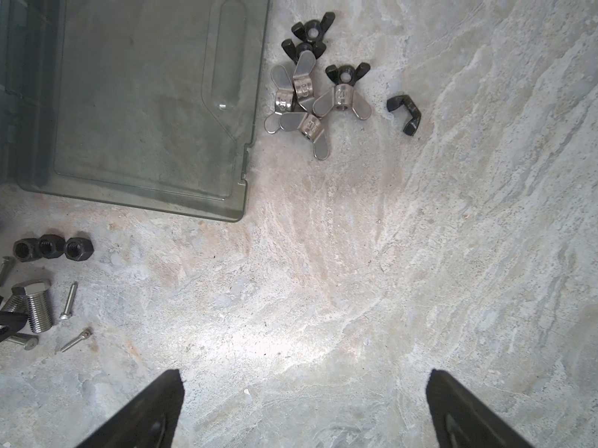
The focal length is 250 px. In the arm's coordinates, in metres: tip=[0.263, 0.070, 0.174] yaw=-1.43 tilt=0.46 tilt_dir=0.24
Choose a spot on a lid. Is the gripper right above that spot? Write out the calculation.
Lid: pixel (134, 84)
Spot straight below the gripper: (308, 289)
Error right in the picture: about -0.172 m
Error up in the picture: about 0.194 m
Picture right, in the arm's axes = (cos(yaw), sin(yaw)) = (cos(-1.43), sin(-1.43)) = (0.140, -0.990)
Picture up, in the arm's axes = (-sin(yaw), cos(yaw)) = (0.990, 0.140)
Move = error right * picture right + error up * picture up = -0.172 * (0.140, -0.990) + 0.194 * (0.990, 0.140) = (0.168, 0.197) m
Goal = tip + move = (0.263, 0.070) + (0.168, 0.197) = (0.431, 0.267) m
Length of the move = sqrt(0.168^2 + 0.197^2) = 0.259 m
Lined up (within 0.02 m)? 0.259 >= 0.02, so no
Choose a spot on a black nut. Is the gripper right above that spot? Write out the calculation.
Black nut: pixel (80, 248)
Spot straight below the gripper: (308, 289)
Error right in the picture: about -0.237 m
Error up in the picture: about 0.042 m
Picture right, in the arm's axes = (cos(yaw), sin(yaw)) = (cos(-1.43), sin(-1.43)) = (0.140, -0.990)
Picture up, in the arm's axes = (-sin(yaw), cos(yaw)) = (0.990, 0.140)
Move = error right * picture right + error up * picture up = -0.237 * (0.140, -0.990) + 0.042 * (0.990, 0.140) = (0.008, 0.241) m
Goal = tip + move = (0.263, 0.070) + (0.008, 0.241) = (0.271, 0.311) m
Length of the move = sqrt(0.008^2 + 0.241^2) = 0.241 m
Lined up (within 0.02 m)? 0.241 >= 0.02, so no
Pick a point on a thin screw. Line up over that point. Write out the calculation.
Thin screw: pixel (67, 314)
Spot straight below the gripper: (308, 289)
Error right in the picture: about -0.253 m
Error up in the picture: about -0.025 m
Picture right, in the arm's axes = (cos(yaw), sin(yaw)) = (cos(-1.43), sin(-1.43)) = (0.140, -0.990)
Picture up, in the arm's axes = (-sin(yaw), cos(yaw)) = (0.990, 0.140)
Move = error right * picture right + error up * picture up = -0.253 * (0.140, -0.990) + (-0.025) * (0.990, 0.140) = (-0.060, 0.247) m
Goal = tip + move = (0.263, 0.070) + (-0.060, 0.247) = (0.203, 0.317) m
Length of the move = sqrt((-0.060)^2 + 0.247^2) = 0.254 m
Already lined up (within 0.02 m)? 0.254 >= 0.02, so no
